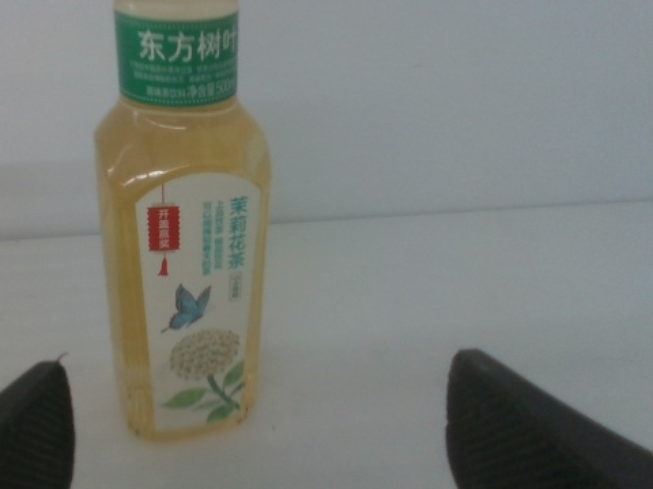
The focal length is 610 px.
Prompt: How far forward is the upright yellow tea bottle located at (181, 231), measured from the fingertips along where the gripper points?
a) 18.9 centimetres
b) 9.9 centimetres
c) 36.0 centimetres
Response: b

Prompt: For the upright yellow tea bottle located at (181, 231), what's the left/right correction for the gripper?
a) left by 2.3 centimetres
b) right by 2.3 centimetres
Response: a

